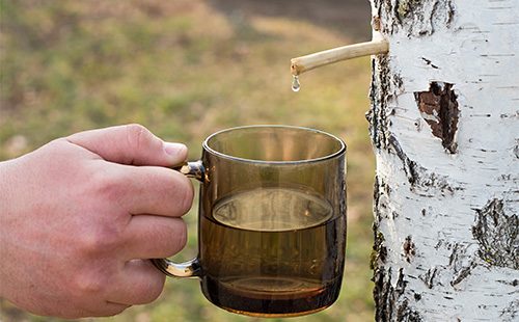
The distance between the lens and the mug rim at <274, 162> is 67.7 cm.
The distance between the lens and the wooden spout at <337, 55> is 68.5 cm.
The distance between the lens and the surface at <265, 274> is 68.9 cm.
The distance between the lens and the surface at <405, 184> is 69.7 cm.
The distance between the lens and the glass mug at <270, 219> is 69.4 cm.
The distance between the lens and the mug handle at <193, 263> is 71.8 cm.
